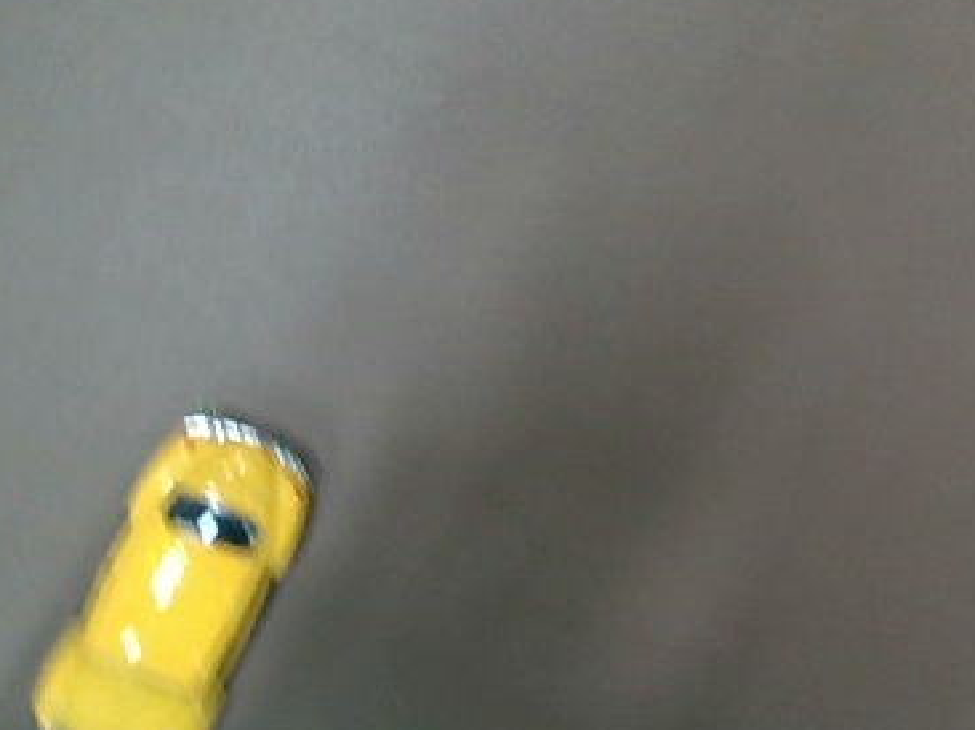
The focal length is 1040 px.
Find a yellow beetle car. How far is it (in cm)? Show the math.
Position in the image: (97, 715)
Opposite edges: (105, 562), (248, 633)
Span in pixels = √((248 - 105)² + (633 - 562)²) = 160 px
Real span ≈ 4.3 cm
Depth = focal length × real span / span in pixels = 1040 × 4.3 / 160 = 27.9 cm
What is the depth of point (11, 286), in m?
0.280
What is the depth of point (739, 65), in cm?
29.5
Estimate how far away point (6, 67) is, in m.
0.268
